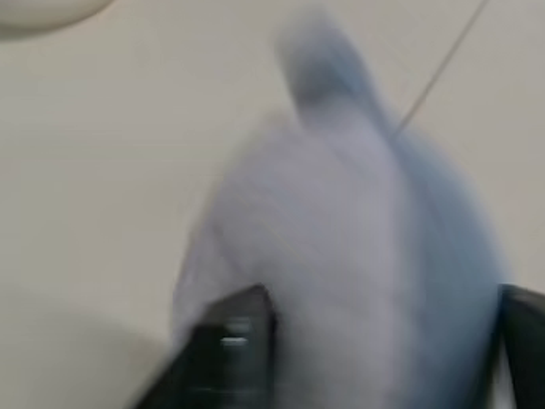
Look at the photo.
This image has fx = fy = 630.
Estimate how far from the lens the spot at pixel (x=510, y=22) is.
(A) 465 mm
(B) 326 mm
(B)
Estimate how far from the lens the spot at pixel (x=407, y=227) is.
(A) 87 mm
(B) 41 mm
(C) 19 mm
(A)
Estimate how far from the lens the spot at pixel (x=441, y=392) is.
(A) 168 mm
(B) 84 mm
(B)
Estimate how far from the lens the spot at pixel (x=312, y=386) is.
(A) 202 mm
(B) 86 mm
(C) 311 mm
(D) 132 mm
(B)
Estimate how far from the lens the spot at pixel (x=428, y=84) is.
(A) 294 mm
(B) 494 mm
(A)
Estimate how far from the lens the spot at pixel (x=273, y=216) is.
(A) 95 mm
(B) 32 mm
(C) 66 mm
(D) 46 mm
(A)
